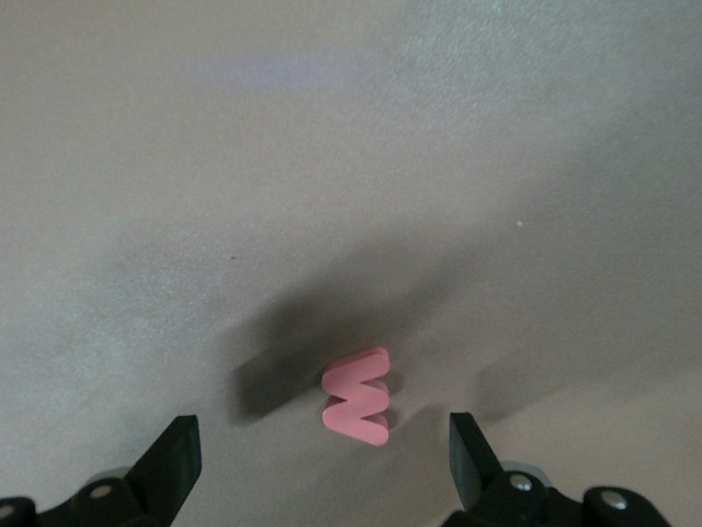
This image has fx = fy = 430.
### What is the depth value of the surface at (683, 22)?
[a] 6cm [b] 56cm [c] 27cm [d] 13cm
d

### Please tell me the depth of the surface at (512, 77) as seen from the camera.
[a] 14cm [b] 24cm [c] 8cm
a

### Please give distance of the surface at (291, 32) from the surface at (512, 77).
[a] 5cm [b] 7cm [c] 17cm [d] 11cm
b

